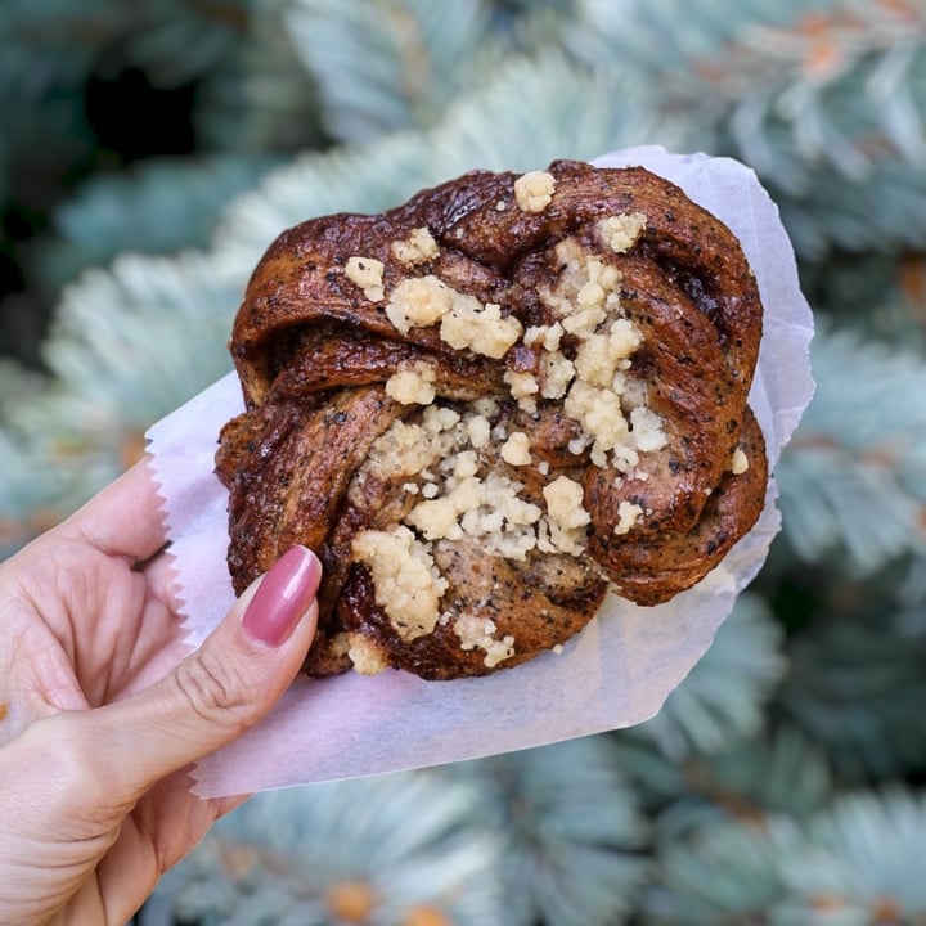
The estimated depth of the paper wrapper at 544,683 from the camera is 321 millimeters.
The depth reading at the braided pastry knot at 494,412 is 306 millimeters.
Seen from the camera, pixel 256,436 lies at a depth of 308 millimeters.
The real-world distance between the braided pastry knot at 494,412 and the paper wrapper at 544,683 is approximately 54 millimeters.
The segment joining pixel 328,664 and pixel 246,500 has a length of 35 millimeters.
